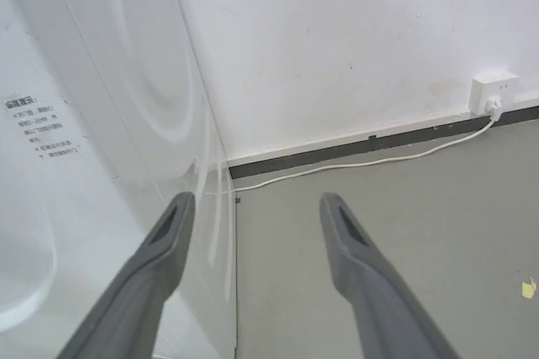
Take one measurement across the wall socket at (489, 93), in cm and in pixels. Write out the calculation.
Real size ≈ 10.9 cm
Edge pixels: (470, 93), (515, 93)
Size in the image = 515 − 470 = 45 px
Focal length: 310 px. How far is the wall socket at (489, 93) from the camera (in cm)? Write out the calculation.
Depth = focal length × real size / size in the image = 310 × 10.9 / 45 = 75.1 cm
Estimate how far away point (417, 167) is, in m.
0.78
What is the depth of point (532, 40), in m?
0.71
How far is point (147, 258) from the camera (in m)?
0.08
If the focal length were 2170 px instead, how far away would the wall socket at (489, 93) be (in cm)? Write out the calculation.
Depth = focal length × real size / size in the image = 2170 × 10.9 / 45 = 525.6 cm
